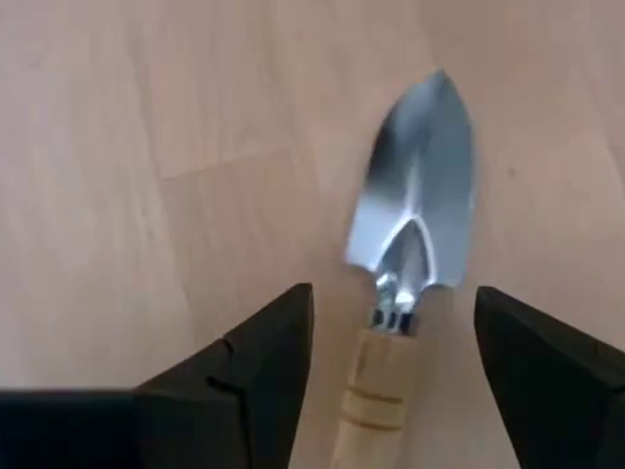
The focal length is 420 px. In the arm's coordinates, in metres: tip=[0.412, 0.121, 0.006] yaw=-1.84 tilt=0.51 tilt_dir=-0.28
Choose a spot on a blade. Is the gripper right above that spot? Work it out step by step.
Blade: at (408, 246)
Where the gripper would land: (394, 303)
Error right in the image ≈ 0.004 m
Error up in the image ≈ 0.017 m
Image right, in the arm's axes = (cos(yaw), sin(yaw)) = (cos(-1.84), sin(-1.84)) = (-0.266, -0.964)
Image up, in the arm's axes = (-sin(yaw), cos(yaw)) = (0.964, -0.266)
Move = error right · image right + error up · image up = 0.004 · (-0.266, -0.964) + 0.017 · (0.964, -0.266) = (0.015, -0.008) m
New position = tip + move = (0.412, 0.121) + (0.015, -0.008) = (0.427, 0.113) m
Length of the move = √(0.015² + (-0.008)²) = 0.017 m
Lined up (within 0.02 m)? 0.017 < 0.02, so yes
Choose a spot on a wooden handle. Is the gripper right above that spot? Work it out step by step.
Wooden handle: at (384, 357)
Where the gripper would land: (394, 303)
Error right in the image ≈ -0.003 m
Error up in the image ≈ -0.014 m
Image right, in the arm's axes = (cos(yaw), sin(yaw)) = (cos(-1.84), sin(-1.84)) = (-0.266, -0.964)
Image up, in the arm's axes = (-sin(yaw), cos(yaw)) = (0.964, -0.266)
Move = error right · image right + error up · image up = -0.003 · (-0.266, -0.964) + (-0.014) · (0.964, -0.266) = (-0.013, 0.007) m
New position = tip + move = (0.412, 0.121) + (-0.013, 0.007) = (0.399, 0.128) m
Length of the move = √((-0.013)² + 0.007²) = 0.015 m
Lined up (within 0.02 m)? 0.015 < 0.02, so yes
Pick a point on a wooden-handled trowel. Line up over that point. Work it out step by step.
Wooden-handled trowel: at (414, 213)
Where the gripper would land: (394, 303)
Error right in the image ≈ 0.005 m
Error up in the image ≈ 0.026 m
Image right, in the arm's axes = (cos(yaw), sin(yaw)) = (cos(-1.84), sin(-1.84)) = (-0.266, -0.964)
Image up, in the arm's axes = (-sin(yaw), cos(yaw)) = (0.964, -0.266)
Move = error right · image right + error up · image up = 0.005 · (-0.266, -0.964) + 0.026 · (0.964, -0.266) = (0.024, -0.012) m
New position = tip + move = (0.412, 0.121) + (0.024, -0.012) = (0.436, 0.109) m
Length of the move = √(0.024² + (-0.012)²) = 0.027 m
Lined up before the move (within 0.02 m)? 0.027 ≥ 0.02, so no
